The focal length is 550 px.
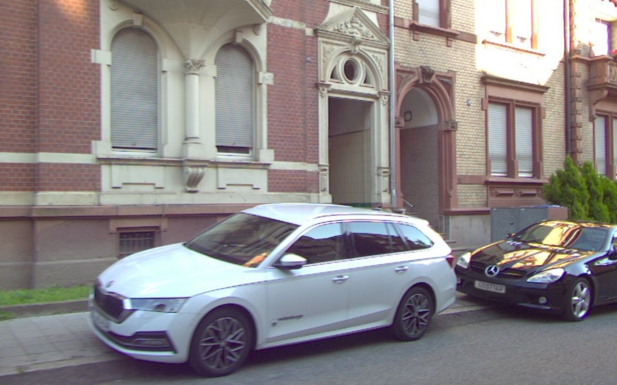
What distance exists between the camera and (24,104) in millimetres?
8486

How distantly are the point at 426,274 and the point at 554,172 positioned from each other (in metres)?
11.4

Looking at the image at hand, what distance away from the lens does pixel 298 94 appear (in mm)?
11840

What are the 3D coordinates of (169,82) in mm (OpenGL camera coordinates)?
(-2614, 1976, -9931)

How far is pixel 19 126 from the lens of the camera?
8.43 metres

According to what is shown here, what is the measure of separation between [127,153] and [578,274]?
284 inches

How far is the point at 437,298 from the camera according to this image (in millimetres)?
7099

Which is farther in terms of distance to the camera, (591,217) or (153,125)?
(591,217)

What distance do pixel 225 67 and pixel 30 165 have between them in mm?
4294

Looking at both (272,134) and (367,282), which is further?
(272,134)

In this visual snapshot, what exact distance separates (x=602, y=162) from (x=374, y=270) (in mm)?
16701

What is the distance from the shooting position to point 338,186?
49.0ft

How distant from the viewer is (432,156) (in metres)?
15.6

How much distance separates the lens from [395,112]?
54.1 ft

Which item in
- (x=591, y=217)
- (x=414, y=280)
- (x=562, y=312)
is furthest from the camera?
(x=591, y=217)

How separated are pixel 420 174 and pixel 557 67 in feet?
21.2

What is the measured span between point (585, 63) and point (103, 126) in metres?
16.2

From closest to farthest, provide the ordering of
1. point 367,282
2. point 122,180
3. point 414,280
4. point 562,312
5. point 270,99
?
point 367,282, point 414,280, point 562,312, point 122,180, point 270,99

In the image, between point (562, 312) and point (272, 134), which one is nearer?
point (562, 312)

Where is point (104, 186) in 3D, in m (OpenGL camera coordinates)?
(-3.55, 0.10, -9.08)

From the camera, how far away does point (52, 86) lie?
27.9 ft

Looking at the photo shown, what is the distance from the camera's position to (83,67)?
8884 millimetres

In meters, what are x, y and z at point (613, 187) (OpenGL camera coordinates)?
(8.99, 0.16, -17.96)
